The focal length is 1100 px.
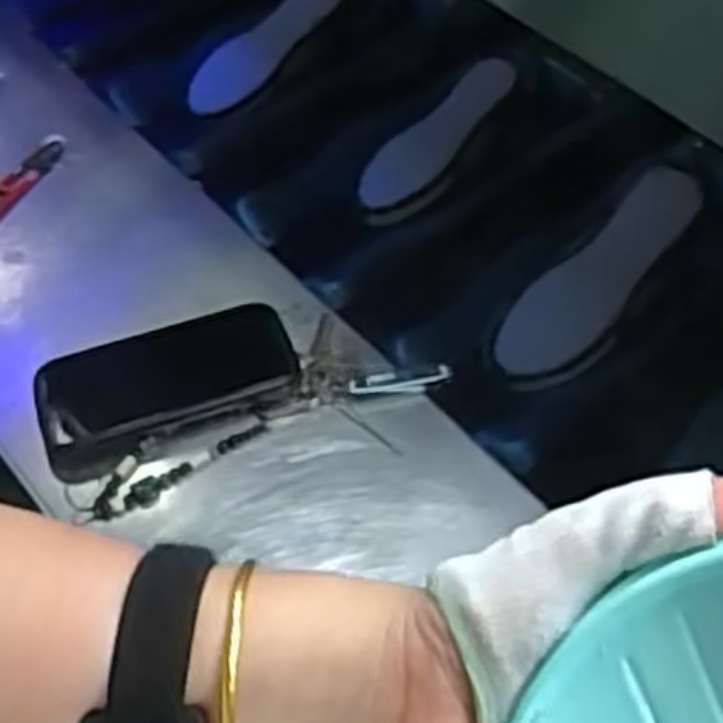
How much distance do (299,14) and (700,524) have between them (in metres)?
0.77

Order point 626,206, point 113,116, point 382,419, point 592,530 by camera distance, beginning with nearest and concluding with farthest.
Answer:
point 592,530
point 382,419
point 626,206
point 113,116

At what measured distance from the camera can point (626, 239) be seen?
812 mm

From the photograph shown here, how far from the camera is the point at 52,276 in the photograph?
80.8cm

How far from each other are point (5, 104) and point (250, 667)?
2.375ft

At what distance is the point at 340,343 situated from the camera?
0.76m

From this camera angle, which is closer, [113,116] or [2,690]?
[2,690]

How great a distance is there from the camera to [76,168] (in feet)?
2.81

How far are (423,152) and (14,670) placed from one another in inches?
26.23

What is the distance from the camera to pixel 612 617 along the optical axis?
0.962 ft

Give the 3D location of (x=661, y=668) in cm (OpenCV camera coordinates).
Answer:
(7.6, 7.7, 29.3)

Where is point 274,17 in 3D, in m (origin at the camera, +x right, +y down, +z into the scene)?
(-0.078, -0.310, 0.958)

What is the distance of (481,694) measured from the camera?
11.71 inches

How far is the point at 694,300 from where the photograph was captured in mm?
898

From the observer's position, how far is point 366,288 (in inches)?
33.52

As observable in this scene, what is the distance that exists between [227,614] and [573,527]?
99 mm

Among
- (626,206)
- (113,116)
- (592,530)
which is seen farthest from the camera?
(113,116)

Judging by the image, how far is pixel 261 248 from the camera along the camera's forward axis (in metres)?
0.82

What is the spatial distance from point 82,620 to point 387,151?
2.127 ft

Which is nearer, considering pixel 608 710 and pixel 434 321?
pixel 608 710

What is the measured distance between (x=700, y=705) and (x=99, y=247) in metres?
0.63

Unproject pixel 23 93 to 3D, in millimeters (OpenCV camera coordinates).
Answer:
(-290, -229, 916)

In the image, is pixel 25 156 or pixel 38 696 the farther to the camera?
pixel 25 156
